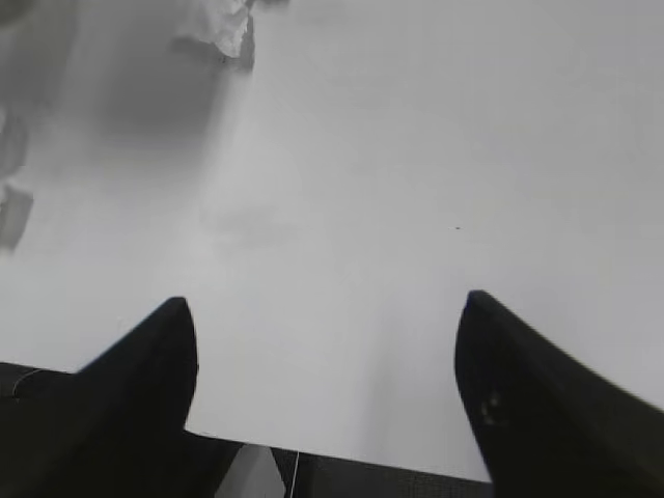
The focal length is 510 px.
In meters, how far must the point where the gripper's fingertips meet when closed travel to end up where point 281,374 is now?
0.185

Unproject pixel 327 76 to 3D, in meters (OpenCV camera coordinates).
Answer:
(-0.004, -0.099, 0.327)

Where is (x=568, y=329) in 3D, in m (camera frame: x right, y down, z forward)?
(0.136, 0.058, 0.298)

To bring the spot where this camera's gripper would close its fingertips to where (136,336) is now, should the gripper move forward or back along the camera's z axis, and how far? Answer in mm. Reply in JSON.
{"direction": "back", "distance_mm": 23}

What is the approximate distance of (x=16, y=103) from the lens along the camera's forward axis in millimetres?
325

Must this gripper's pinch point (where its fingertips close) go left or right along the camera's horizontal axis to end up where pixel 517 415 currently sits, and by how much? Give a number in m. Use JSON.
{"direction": "right", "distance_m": 0.033}

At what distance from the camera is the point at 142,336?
0.321 ft

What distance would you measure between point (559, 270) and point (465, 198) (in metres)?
0.069

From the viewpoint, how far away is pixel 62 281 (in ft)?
1.001

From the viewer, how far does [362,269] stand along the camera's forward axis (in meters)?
0.305

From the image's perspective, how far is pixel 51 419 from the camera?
0.073 meters

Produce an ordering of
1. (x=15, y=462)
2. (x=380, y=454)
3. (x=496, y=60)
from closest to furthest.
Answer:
(x=15, y=462)
(x=380, y=454)
(x=496, y=60)

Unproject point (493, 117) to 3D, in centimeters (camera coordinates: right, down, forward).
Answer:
(10.0, -7.0, 32.1)

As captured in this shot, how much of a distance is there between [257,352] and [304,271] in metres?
0.054

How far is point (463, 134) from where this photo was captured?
319mm

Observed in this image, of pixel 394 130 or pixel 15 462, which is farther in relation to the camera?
pixel 394 130

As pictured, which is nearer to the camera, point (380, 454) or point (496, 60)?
point (380, 454)

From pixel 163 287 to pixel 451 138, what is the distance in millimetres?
198

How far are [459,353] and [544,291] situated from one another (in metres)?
0.205

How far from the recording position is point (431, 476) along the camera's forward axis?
0.286m

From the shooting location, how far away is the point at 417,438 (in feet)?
0.944

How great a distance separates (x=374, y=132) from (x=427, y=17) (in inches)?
3.38

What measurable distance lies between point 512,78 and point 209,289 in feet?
0.755

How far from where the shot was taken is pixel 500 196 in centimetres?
31.2

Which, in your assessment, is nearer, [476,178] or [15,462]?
[15,462]

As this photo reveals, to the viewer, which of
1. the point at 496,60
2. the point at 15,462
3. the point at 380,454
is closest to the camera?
the point at 15,462

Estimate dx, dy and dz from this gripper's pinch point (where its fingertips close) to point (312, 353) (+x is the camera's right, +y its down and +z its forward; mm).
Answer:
(-11, 46, 176)
